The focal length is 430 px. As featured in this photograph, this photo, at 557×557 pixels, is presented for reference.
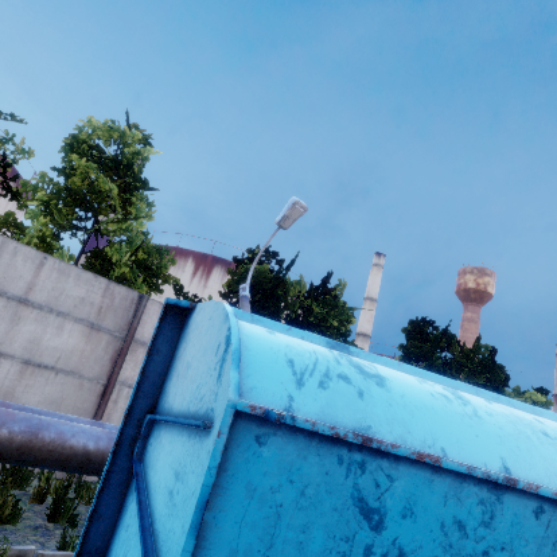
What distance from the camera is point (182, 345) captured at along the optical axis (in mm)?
4323

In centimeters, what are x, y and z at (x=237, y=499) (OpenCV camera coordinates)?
(-25, 136, 260)

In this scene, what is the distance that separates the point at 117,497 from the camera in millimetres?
4202

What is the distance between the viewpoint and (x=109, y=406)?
844cm

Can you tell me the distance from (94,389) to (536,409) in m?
7.30

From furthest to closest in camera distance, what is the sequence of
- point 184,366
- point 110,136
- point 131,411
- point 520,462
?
point 110,136
point 131,411
point 184,366
point 520,462

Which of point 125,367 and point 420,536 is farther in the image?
point 125,367

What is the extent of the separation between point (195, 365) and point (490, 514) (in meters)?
2.45

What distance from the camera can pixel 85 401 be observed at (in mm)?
8109

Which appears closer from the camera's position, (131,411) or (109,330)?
(131,411)

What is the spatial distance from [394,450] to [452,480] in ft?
1.79

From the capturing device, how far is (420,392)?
3.47 m

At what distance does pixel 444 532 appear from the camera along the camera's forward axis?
9.51 ft

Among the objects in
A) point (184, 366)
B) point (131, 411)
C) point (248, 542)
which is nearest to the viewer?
point (248, 542)

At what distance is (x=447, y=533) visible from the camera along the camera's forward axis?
290 cm

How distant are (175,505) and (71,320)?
619 centimetres

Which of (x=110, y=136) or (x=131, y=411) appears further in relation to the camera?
(x=110, y=136)

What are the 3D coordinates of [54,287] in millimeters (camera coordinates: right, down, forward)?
(-4102, 177, 7880)

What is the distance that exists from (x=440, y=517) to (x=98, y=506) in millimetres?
3172

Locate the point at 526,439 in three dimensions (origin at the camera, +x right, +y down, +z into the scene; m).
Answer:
(2.02, 1.31, 3.47)

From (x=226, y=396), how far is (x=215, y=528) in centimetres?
77

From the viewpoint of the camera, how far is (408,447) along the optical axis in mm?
2889

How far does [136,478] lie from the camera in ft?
12.3
